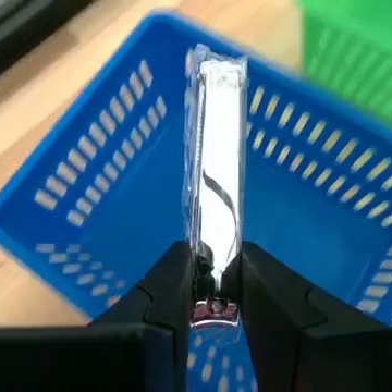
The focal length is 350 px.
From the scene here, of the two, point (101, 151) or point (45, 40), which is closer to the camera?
point (101, 151)

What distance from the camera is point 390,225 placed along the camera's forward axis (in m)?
0.17

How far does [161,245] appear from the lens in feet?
0.57

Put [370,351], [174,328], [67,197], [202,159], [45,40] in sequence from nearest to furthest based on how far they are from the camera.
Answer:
1. [370,351]
2. [174,328]
3. [202,159]
4. [67,197]
5. [45,40]

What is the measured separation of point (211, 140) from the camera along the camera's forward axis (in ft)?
0.32

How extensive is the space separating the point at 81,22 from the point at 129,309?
205mm

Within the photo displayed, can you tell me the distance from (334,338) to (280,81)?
11.0cm

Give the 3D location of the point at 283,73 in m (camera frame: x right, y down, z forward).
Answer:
(0.033, -0.047, 0.136)

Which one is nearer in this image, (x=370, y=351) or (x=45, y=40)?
(x=370, y=351)

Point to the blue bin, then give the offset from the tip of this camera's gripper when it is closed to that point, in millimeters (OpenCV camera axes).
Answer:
(103, 186), offset (-50, -25, 59)

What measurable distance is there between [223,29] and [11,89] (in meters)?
0.13

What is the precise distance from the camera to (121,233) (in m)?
0.17

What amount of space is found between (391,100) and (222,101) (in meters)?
0.11

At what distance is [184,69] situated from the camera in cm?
15.7

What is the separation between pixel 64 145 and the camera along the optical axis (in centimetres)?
13.7

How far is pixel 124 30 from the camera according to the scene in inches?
8.31

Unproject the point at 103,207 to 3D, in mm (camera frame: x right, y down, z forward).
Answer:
(-46, 6, 176)

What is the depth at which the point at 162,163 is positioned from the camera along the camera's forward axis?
0.602 feet
